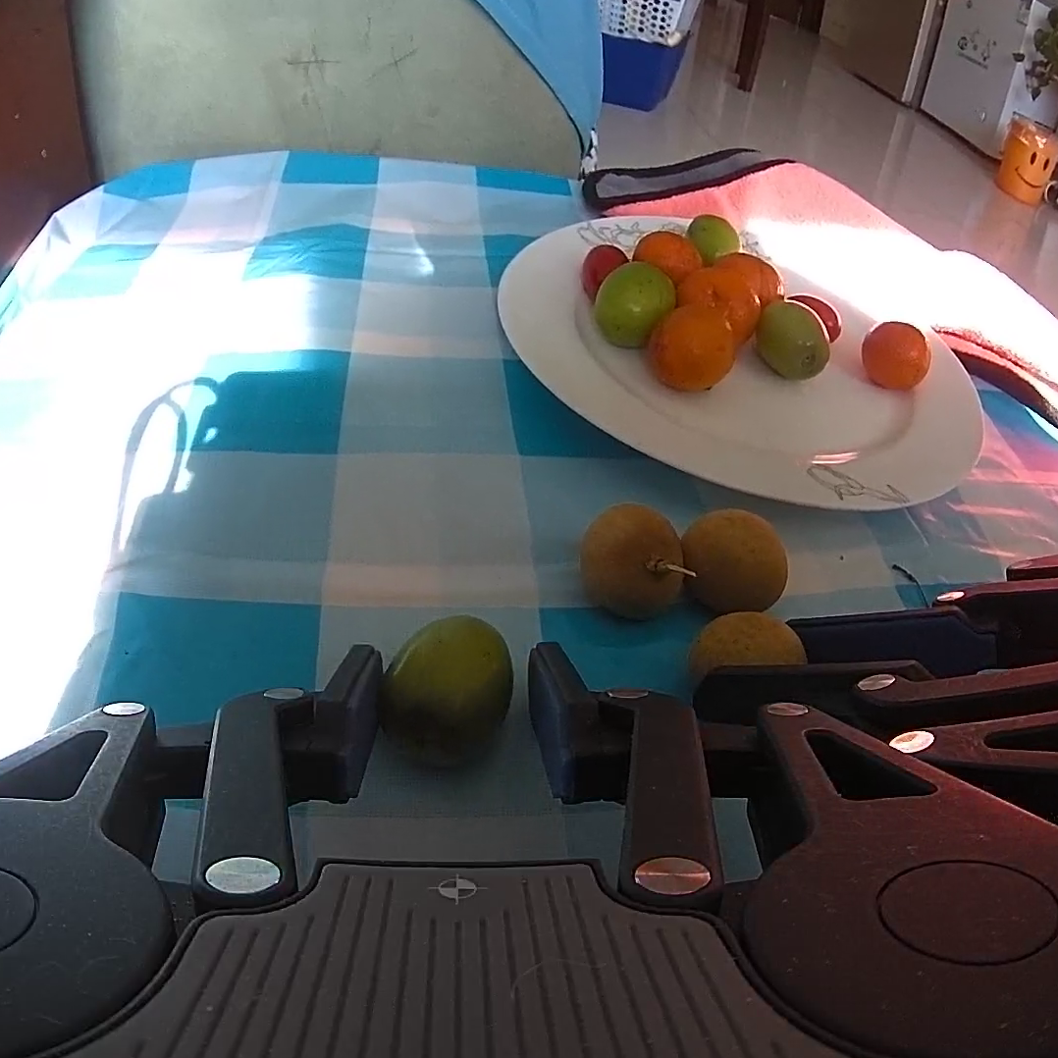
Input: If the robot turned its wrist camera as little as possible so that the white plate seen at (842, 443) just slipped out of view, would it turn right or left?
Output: left
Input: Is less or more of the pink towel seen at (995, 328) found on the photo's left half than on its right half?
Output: less
